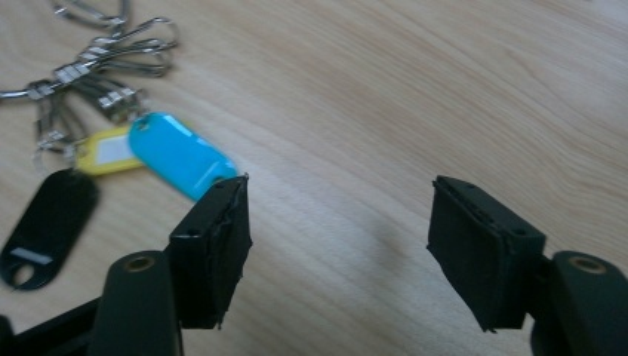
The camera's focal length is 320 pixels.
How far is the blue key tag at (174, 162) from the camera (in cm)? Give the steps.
Real size ≈ 2.2 cm
Opposite edges: (163, 178), (195, 134)
Apparent size = sqrt((195 - 163)^2 + (178 - 134)^2) = 54 px
Depth = focal length * real size / apparent size = 320 * 2.2 / 54 = 13.0 cm
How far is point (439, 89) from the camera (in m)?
0.153
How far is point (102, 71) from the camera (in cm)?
14.7
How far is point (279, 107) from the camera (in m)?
0.146
